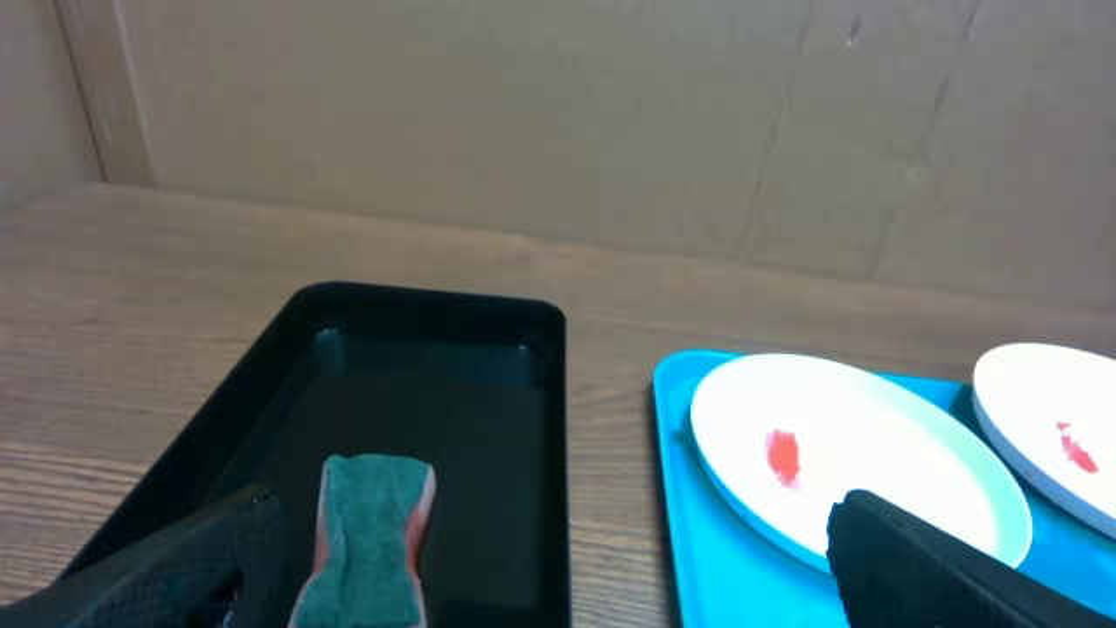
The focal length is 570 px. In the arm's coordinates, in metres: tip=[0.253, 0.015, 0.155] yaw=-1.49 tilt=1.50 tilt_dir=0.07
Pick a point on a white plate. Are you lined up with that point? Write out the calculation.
White plate: pixel (855, 454)
Spot straight below the gripper: below the picture
Gap right in the picture ≈ 0.210 m
Gap up in the picture ≈ 0.203 m
Picture right, in the arm's axes = (cos(yaw), sin(yaw)) = (cos(-1.49), sin(-1.49)) = (0.081, -0.997)
Picture up, in the arm's axes = (-sin(yaw), cos(yaw)) = (0.997, 0.081)
Move = gap right · picture right + gap up · picture up = 0.210 · (0.081, -0.997) + 0.203 · (0.997, 0.081) = (0.219, -0.193) m
New position = tip + move = (0.253, 0.015) + (0.219, -0.193) = (0.472, -0.178) m
Distance to move = √(0.219² + (-0.193)²) = 0.292 m
Lined up (within 0.02 m)? 0.292 ≥ 0.02, so no
